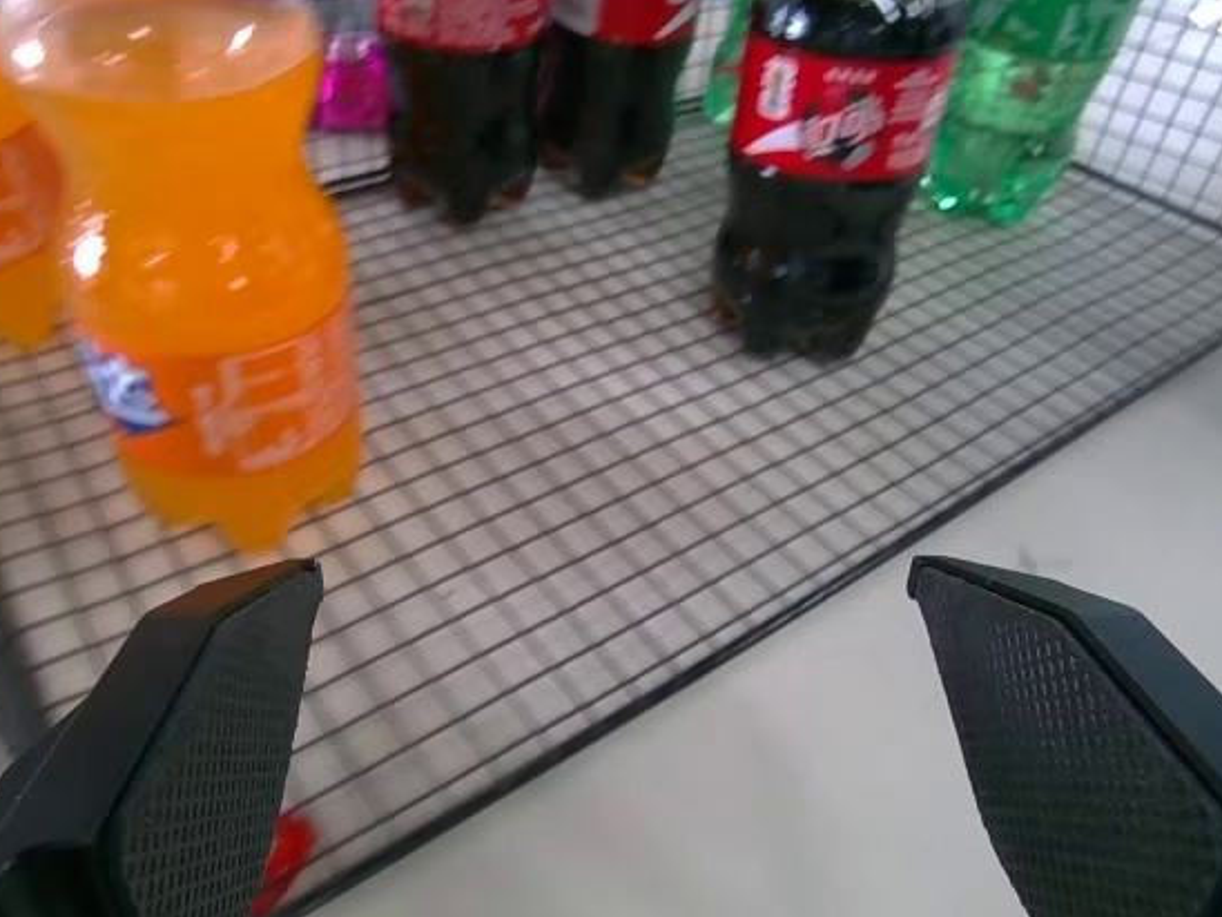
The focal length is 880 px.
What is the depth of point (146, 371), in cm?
18.2
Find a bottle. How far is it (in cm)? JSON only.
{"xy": [852, 47], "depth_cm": 22.8}
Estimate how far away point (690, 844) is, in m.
0.182
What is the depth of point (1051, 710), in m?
0.077
